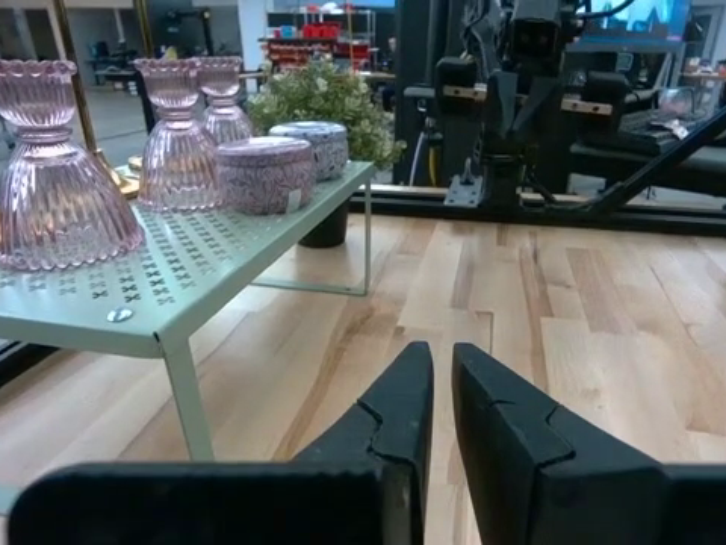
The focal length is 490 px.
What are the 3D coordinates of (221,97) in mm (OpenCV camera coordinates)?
(-106, -131, 377)

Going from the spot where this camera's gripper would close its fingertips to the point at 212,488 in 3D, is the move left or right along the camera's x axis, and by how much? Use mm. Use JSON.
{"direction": "left", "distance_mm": 29}

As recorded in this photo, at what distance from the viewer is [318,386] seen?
1.245 feet

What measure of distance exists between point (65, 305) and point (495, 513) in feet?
0.655

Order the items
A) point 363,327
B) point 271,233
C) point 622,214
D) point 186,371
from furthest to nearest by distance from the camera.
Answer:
point 622,214 > point 363,327 > point 271,233 > point 186,371

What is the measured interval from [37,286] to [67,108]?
0.296 feet

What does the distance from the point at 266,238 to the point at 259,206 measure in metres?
0.059

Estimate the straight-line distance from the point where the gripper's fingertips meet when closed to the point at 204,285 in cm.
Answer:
14.6

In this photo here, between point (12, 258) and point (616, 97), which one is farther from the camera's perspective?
point (616, 97)

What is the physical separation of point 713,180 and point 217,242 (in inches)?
33.96

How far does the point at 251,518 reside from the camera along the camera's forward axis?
1.43 inches

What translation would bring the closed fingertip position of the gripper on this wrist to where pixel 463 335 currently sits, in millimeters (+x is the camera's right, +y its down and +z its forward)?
(73, 37, 328)

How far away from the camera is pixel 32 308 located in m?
0.210

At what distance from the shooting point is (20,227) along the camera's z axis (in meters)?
0.245

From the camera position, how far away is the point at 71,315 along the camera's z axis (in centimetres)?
20.2

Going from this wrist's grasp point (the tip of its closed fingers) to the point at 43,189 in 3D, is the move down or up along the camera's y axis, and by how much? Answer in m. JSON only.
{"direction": "up", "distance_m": 0.059}

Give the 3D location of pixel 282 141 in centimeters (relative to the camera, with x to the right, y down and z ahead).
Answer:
(-5.6, -9.2, 34.9)

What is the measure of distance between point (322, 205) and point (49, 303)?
178 mm

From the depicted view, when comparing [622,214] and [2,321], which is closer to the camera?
[2,321]

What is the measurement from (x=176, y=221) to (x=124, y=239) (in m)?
0.049

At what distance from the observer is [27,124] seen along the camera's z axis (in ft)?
0.791

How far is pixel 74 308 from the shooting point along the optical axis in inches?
8.25

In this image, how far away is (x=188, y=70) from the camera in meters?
0.321

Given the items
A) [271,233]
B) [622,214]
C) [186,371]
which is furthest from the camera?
[622,214]

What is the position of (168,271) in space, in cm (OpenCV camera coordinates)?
(-9.2, 0.0, 24.0)

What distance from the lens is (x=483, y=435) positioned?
0.079m

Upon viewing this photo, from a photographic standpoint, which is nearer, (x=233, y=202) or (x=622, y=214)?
(x=233, y=202)
